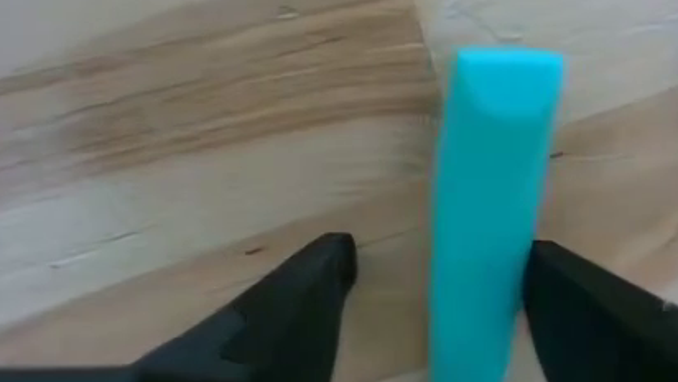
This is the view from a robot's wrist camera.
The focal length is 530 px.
The depth of the point at <91, 150> is 10.6 centimeters.
From where the picture was taken, the teal handle at <486, 226> is about 9.9 centimeters away.
The point at <91, 150> lies at a distance from the teal handle at <486, 226> of about 7.7 centimeters.
